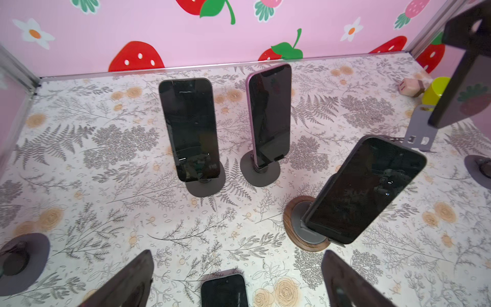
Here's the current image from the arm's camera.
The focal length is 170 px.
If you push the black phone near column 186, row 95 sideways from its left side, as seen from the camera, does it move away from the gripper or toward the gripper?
Toward the gripper

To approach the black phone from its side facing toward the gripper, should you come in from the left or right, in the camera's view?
Right

